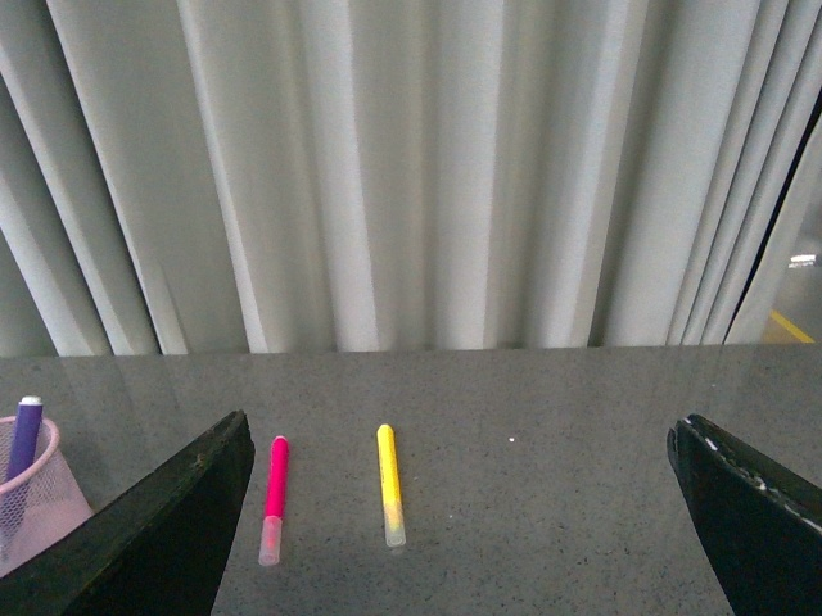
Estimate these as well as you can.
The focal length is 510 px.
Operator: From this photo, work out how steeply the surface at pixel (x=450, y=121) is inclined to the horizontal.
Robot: ~88 degrees
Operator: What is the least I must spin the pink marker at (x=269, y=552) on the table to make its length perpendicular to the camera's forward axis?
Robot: ~81 degrees
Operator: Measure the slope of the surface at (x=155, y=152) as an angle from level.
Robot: ~84 degrees
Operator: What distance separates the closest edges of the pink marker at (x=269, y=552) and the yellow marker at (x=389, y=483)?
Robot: ~8.3 centimeters
